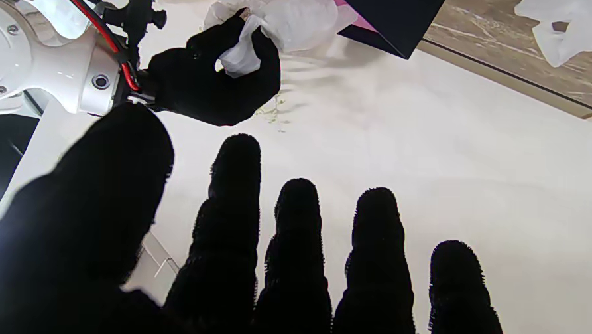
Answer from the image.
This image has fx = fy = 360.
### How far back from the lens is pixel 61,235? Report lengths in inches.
It's roughly 2.2 in from the lens.

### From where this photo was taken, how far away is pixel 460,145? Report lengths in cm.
Roughly 57.0 cm.

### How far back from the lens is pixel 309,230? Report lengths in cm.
It's 12.3 cm away.

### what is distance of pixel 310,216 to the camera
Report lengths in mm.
About 127 mm.

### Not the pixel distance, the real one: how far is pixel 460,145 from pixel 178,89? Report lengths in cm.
About 43.9 cm.

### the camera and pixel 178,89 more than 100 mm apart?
Yes.

